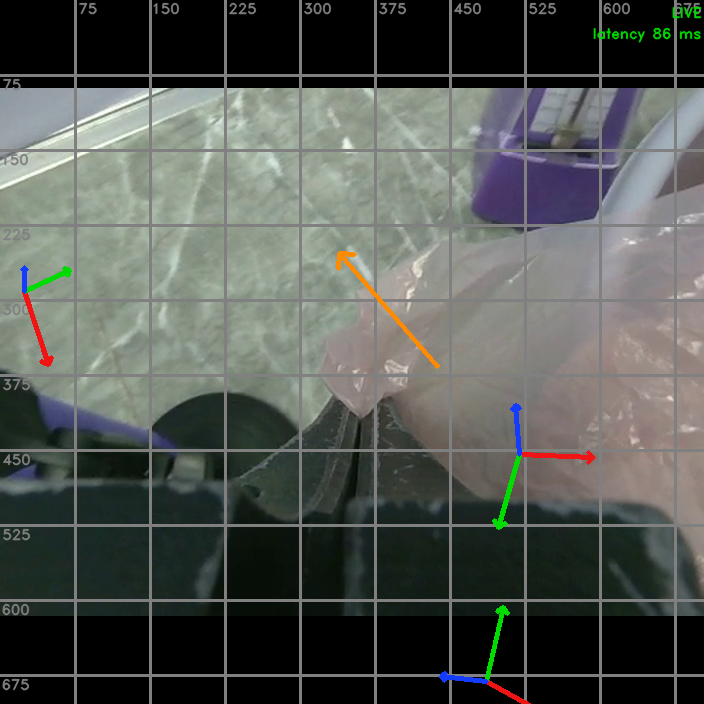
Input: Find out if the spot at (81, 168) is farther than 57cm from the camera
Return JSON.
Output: {"result": false}
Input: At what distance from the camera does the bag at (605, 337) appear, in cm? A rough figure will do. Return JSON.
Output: {"result_cm": 13}
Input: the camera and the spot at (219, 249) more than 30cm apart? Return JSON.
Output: {"result": true}
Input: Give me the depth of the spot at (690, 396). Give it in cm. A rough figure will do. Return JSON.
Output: {"result_cm": 12}
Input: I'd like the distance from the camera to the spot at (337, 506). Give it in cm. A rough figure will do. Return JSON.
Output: {"result_cm": 7}
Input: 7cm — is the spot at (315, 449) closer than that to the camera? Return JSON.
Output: {"result": false}
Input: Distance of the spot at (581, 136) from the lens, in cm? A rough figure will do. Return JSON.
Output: {"result_cm": 33}
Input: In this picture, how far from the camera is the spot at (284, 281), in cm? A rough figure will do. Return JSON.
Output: {"result_cm": 40}
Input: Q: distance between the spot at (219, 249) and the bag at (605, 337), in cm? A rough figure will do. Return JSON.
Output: {"result_cm": 33}
